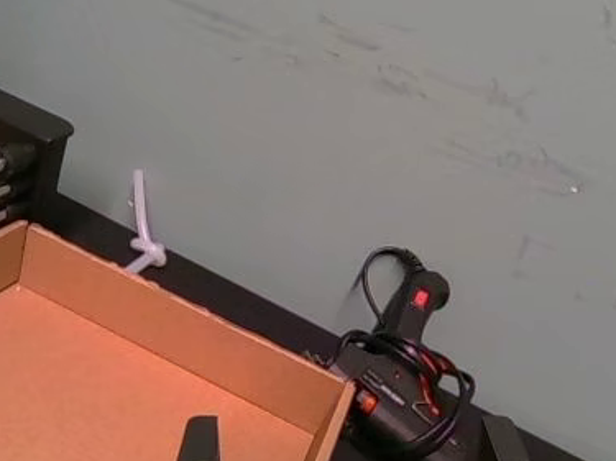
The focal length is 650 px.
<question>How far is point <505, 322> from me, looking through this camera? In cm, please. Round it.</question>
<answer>40 centimetres.</answer>
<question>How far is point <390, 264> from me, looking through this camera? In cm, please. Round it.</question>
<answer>42 centimetres.</answer>
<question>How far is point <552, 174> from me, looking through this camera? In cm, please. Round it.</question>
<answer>37 centimetres.</answer>
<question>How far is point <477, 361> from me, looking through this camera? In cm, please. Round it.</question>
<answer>42 centimetres.</answer>
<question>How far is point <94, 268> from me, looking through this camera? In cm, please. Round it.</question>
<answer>35 centimetres.</answer>
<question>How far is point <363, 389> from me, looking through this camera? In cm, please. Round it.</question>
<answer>34 centimetres.</answer>
